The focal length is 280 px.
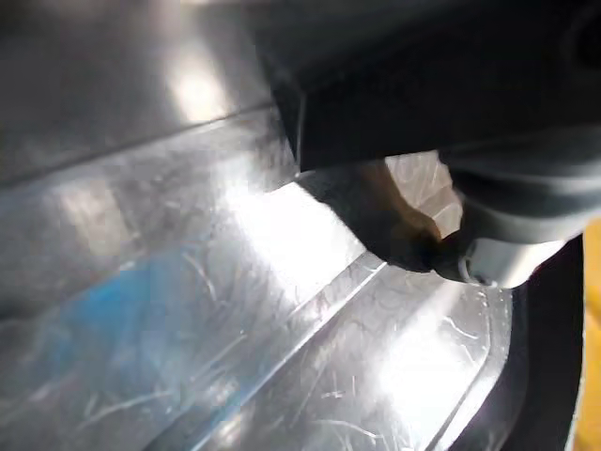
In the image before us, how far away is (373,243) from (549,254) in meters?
0.046

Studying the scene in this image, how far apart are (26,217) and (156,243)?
0.068 ft

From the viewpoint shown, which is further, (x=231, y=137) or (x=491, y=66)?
(x=231, y=137)

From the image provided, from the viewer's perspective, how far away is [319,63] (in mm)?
61

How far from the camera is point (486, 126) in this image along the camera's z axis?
4.6 centimetres

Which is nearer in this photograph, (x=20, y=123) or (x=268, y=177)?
(x=20, y=123)

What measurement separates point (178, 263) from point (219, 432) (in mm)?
39

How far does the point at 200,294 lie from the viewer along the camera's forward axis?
0.065 meters

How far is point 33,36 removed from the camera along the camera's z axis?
4.2 cm

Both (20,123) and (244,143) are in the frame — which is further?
(244,143)

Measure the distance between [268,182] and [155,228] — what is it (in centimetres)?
2.8

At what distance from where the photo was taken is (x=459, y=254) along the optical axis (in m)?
0.070

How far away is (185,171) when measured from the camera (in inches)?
2.44

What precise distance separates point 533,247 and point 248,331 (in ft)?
0.210

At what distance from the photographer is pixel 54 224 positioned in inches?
2.04

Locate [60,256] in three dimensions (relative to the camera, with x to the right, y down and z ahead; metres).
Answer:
(-0.046, 0.004, 0.053)

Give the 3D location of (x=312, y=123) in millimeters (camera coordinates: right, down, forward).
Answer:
(1, -27, 69)

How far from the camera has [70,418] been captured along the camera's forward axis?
5.3cm

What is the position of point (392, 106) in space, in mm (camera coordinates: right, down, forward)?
(16, -25, 55)

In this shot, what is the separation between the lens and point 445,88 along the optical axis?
4.8cm
